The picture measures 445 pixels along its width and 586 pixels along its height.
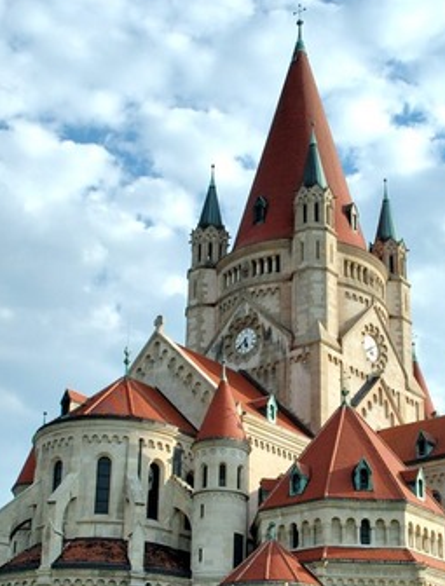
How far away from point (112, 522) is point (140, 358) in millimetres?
15949

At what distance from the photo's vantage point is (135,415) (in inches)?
2417

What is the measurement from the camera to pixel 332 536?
186 feet

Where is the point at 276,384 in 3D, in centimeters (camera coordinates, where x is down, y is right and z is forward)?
(604, 356, 7581)

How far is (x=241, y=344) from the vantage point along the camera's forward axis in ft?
259

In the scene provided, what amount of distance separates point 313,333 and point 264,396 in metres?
5.22

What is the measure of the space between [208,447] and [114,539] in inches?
270

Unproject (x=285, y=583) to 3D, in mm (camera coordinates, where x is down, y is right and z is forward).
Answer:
(13207, 2855, 52272)

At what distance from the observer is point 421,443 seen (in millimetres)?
71043

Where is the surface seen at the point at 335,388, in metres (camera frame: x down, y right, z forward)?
(6.18, 7.36, 74.57)

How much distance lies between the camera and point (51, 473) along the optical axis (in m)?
61.3

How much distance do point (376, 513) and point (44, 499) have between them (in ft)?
56.0

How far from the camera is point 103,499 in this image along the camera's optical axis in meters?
60.1

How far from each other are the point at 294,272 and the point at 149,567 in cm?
2671

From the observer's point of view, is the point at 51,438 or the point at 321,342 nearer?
the point at 51,438

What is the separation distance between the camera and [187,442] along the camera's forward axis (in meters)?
64.0

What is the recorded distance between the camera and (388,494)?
2282 inches

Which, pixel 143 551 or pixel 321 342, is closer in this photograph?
pixel 143 551

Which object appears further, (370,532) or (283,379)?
(283,379)

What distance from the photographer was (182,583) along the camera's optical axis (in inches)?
2279

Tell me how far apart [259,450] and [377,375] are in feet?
48.2
